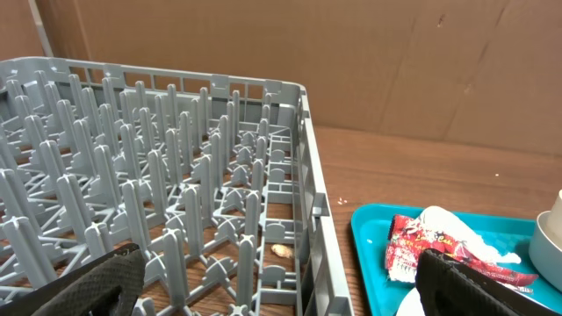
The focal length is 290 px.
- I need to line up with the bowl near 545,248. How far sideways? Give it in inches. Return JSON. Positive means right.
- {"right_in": 11.1}
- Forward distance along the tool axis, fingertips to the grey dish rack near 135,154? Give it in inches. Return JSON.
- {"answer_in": 9.6}
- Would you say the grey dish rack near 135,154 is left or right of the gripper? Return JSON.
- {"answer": "left"}
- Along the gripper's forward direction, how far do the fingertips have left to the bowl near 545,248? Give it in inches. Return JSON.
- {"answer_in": 6.2}
